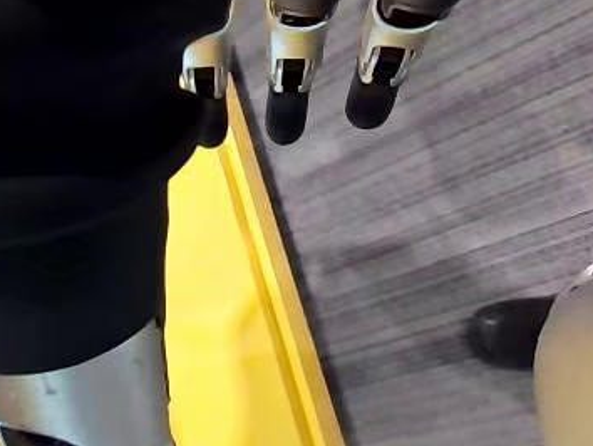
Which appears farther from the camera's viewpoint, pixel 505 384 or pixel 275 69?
pixel 505 384

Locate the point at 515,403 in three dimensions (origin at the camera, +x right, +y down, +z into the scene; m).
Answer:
(0.229, 0.193, 0.582)

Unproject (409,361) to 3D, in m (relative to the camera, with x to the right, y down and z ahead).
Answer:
(0.130, 0.163, 0.620)

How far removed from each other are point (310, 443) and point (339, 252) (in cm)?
27.5

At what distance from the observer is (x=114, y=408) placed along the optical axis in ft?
0.188

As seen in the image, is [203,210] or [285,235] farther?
[285,235]

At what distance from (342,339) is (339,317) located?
2.7cm

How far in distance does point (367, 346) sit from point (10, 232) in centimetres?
62.5

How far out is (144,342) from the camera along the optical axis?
2.36 inches

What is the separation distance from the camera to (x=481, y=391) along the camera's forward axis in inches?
23.38

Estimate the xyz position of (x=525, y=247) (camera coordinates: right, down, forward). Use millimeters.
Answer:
(243, 28, 605)

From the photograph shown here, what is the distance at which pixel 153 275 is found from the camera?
59 mm

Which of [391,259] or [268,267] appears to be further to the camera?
[391,259]

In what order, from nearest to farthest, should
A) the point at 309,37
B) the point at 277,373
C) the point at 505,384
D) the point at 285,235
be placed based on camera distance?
the point at 309,37 < the point at 277,373 < the point at 505,384 < the point at 285,235

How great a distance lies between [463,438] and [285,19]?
55.1 cm

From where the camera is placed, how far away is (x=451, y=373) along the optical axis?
60.6cm

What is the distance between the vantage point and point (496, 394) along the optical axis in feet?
1.931

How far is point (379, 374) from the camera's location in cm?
62.9

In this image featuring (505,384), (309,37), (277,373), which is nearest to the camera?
(309,37)

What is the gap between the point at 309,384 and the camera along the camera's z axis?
0.470 m

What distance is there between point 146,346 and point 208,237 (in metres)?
0.445

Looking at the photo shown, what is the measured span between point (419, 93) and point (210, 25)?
64.7 cm

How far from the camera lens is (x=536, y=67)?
63.2cm
